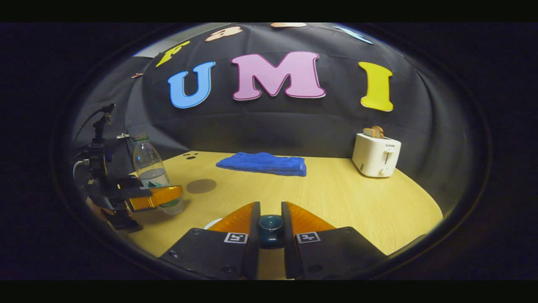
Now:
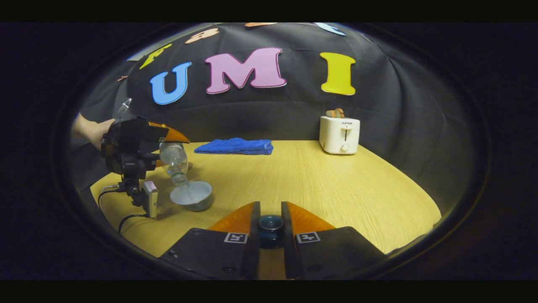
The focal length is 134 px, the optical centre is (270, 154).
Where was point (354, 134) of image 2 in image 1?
[394, 157]
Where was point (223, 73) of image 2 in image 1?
[254, 77]
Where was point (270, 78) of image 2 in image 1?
[307, 87]
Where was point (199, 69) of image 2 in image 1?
[225, 70]
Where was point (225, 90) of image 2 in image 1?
[255, 97]
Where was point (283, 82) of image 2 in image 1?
[322, 93]
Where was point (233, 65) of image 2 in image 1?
[264, 68]
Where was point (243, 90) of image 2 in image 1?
[276, 98]
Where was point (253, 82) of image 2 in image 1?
[288, 90]
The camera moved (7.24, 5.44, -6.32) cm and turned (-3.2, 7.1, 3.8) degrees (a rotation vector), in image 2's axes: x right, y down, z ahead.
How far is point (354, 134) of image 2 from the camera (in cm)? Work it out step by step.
Match in image 1: (394, 157)
Lens distortion: too large to triangulate
Estimated depth ~ 43.9 cm
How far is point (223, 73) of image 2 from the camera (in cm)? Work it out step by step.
Match in image 1: (254, 77)
Lens distortion: too large to triangulate
Estimated depth ~ 53.0 cm
